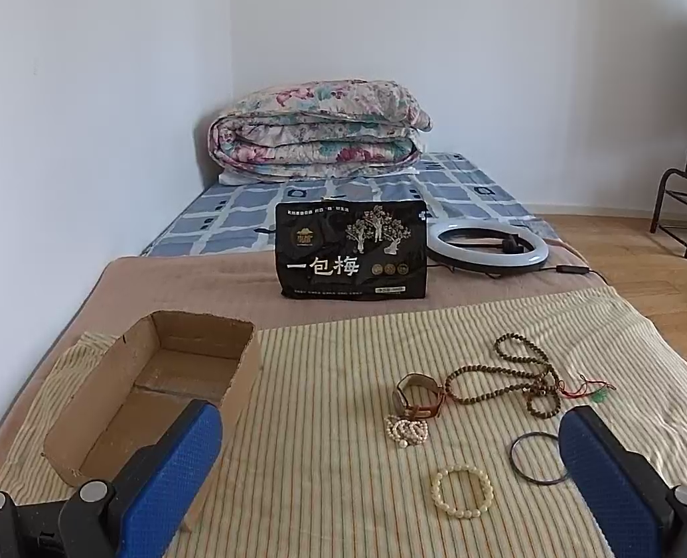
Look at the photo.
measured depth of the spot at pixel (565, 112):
1667 millimetres
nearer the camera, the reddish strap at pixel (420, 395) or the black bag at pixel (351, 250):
The reddish strap
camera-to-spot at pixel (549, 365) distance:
458 millimetres
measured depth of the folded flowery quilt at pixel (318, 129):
1290 millimetres
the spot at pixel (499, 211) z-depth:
1044 millimetres
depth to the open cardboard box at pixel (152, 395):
451 millimetres
